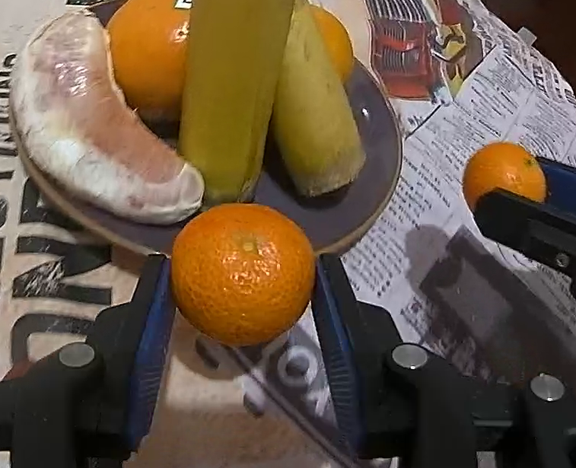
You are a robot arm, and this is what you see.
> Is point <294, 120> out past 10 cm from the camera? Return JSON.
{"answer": true}
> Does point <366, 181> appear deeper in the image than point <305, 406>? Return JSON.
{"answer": true}
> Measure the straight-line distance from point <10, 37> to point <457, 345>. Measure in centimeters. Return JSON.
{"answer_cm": 29.0}
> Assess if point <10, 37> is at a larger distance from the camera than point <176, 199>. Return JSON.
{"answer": true}
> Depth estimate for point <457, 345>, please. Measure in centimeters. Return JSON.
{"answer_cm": 20.3}
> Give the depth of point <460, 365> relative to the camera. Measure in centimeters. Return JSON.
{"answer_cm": 19.9}
